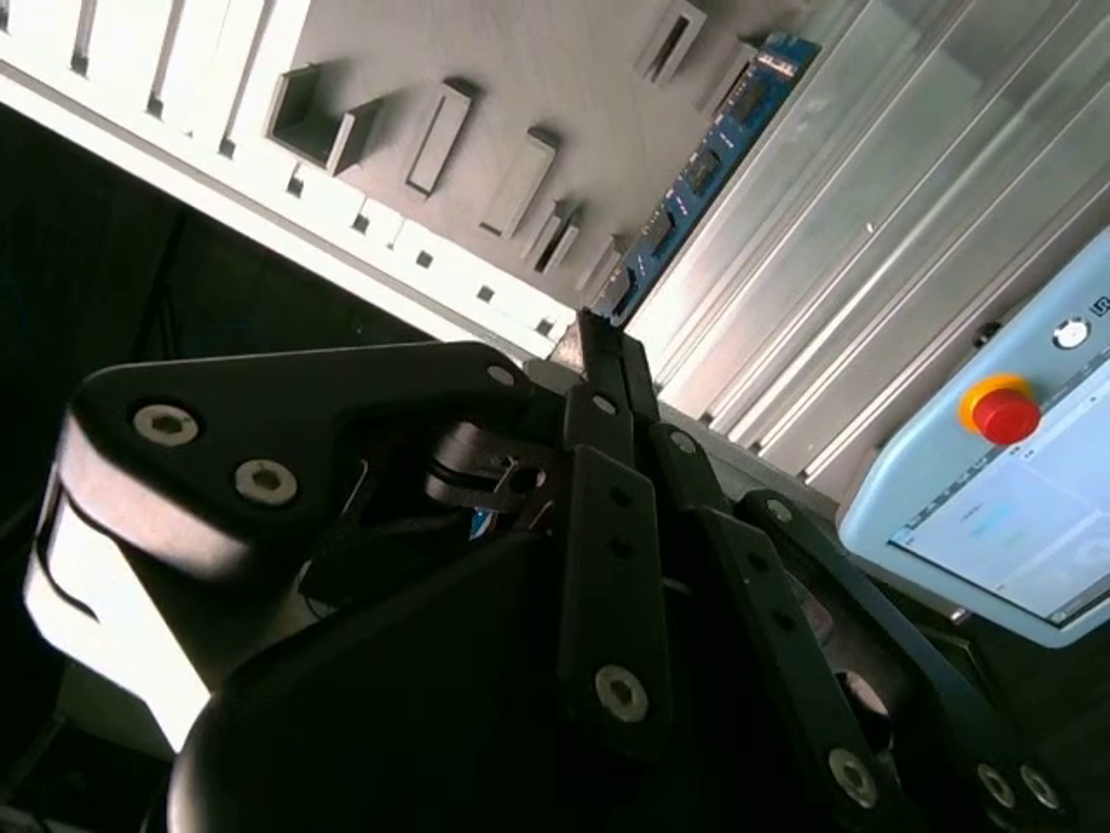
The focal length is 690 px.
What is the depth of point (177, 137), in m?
0.367
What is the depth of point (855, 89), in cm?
33.2
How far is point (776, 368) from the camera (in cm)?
41.3
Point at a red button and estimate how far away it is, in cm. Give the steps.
Pixel: (1008, 417)
Endpoints: (994, 391), (1019, 441)
Apparent size = √((1019 - 994)² + (441 - 391)²) = 56 px
Actual size ≈ 3.0 cm
Distance = focal length × actual size / apparent size = 690 × 3.0 / 56 = 37.0 cm
